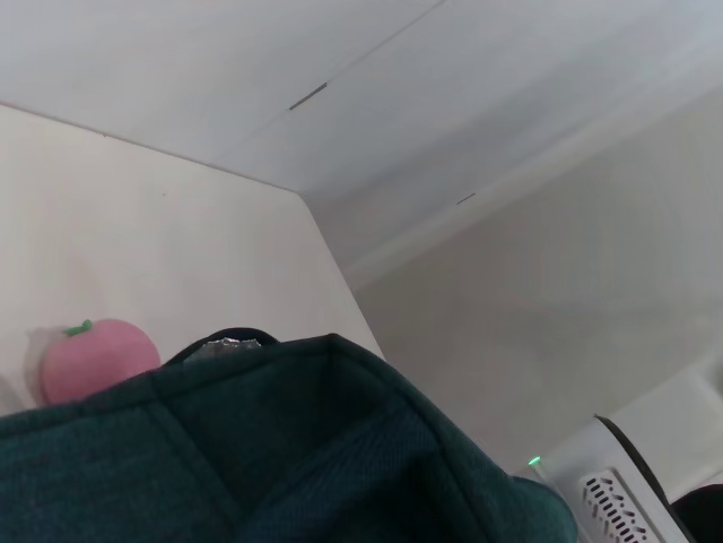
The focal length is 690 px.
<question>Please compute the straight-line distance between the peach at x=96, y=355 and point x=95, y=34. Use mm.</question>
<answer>204</answer>
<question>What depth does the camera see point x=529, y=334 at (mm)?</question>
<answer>1519</answer>
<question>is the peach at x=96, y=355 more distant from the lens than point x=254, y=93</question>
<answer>No.</answer>
